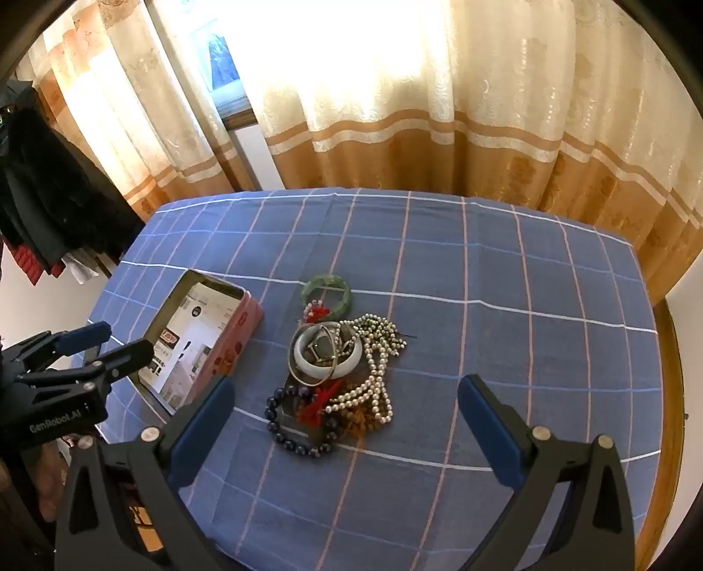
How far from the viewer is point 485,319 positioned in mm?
284

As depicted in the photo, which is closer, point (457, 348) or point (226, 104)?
point (457, 348)

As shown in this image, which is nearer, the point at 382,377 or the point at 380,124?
the point at 382,377

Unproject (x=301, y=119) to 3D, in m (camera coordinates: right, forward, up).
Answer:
(-0.128, 0.680, 0.547)

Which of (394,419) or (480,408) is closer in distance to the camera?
(480,408)

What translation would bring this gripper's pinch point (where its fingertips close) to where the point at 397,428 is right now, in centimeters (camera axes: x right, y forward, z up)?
(5.3, 11.6, -9.3)

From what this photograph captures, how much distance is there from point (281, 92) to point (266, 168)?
37.3cm

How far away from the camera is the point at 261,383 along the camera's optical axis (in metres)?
0.301

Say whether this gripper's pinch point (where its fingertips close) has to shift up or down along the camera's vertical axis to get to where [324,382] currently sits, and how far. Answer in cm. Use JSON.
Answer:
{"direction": "down", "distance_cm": 4.6}

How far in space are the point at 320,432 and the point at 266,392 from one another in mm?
86

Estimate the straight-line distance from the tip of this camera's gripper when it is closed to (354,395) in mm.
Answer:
136

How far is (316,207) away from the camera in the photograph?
0.443 metres

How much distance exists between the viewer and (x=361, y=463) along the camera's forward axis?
233mm

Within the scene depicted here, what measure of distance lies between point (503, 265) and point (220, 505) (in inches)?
18.54

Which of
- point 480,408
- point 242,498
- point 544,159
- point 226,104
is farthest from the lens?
point 226,104

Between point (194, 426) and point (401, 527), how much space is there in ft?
0.778

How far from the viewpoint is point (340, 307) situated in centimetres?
32.2

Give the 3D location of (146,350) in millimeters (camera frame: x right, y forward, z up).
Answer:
(-131, 142, -34)

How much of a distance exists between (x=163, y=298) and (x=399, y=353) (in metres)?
0.420

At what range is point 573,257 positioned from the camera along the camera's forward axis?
0.295m

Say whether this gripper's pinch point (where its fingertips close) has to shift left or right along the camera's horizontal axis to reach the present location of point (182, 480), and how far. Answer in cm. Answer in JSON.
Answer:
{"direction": "left", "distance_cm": 5.1}

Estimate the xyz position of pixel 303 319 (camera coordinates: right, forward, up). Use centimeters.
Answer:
(-5.0, 33.5, -2.4)

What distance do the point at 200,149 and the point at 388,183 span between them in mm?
627

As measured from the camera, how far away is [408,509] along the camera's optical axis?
0.196 m

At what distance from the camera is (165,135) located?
0.628 metres

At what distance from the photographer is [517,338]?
263mm

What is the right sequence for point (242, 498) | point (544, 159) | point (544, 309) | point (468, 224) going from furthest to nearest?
point (544, 159) → point (468, 224) → point (544, 309) → point (242, 498)
